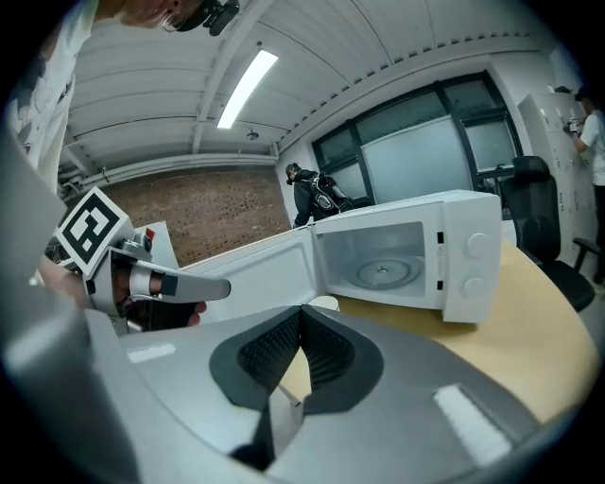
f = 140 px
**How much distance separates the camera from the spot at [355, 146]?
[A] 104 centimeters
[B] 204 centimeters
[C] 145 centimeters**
B

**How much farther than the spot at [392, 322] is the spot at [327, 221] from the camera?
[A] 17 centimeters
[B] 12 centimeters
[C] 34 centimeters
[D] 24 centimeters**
B

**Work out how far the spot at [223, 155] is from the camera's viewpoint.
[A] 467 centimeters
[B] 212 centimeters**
B

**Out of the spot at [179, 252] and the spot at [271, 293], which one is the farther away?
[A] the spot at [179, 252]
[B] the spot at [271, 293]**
A

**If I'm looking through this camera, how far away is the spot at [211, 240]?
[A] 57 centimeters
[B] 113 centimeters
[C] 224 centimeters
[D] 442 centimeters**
C

